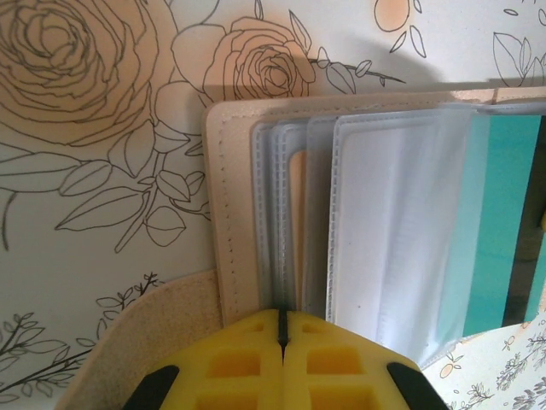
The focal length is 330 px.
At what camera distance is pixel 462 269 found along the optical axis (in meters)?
0.121

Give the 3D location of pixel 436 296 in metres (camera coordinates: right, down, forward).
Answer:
(0.057, 0.032, 0.117)

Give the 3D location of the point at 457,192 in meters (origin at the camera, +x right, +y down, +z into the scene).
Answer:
(0.060, -0.004, 0.108)

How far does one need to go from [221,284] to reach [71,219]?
0.037m

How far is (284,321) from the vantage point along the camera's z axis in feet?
0.268

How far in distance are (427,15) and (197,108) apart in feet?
0.240

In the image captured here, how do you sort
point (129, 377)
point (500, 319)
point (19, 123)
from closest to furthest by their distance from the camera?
1. point (19, 123)
2. point (129, 377)
3. point (500, 319)

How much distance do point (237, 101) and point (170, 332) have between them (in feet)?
0.198

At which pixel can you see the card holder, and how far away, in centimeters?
(229,213), 8.0 centimeters

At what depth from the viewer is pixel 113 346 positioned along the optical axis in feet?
0.258

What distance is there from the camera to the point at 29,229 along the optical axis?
0.066 metres

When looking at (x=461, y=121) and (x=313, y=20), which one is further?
(x=461, y=121)

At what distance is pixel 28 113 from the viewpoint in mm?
61

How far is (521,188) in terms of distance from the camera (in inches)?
4.85

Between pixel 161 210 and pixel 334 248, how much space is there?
45 mm

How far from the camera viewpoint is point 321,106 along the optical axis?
8.6cm

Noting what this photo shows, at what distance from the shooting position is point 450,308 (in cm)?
12.4
